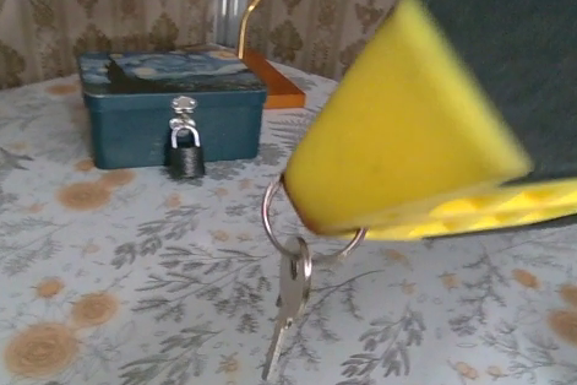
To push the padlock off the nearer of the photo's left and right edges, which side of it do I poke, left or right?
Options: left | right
right
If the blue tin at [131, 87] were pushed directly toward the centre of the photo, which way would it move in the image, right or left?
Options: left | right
right
